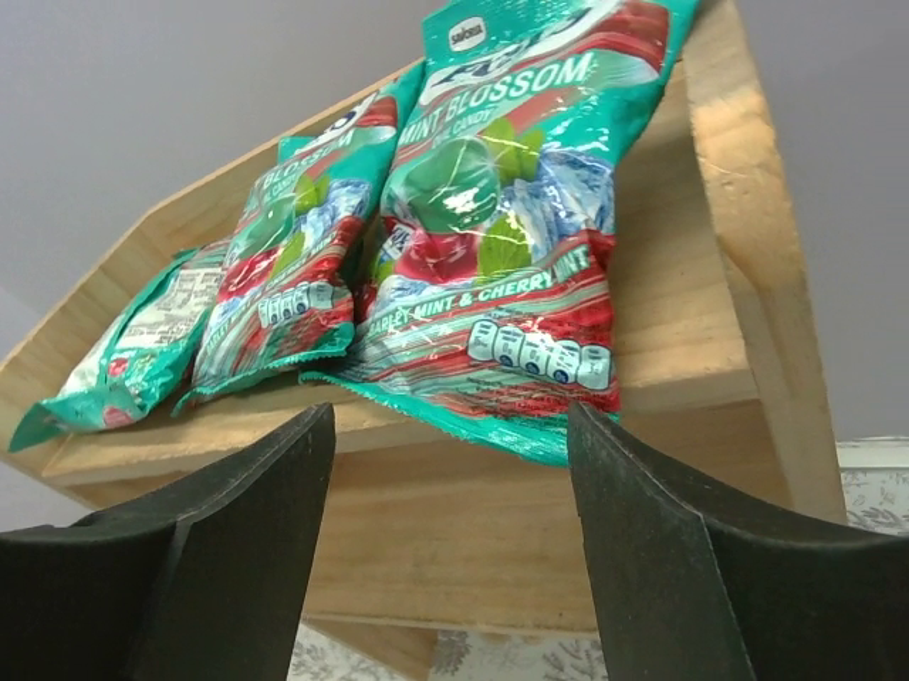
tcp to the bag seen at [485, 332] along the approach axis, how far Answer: 1.0 in.
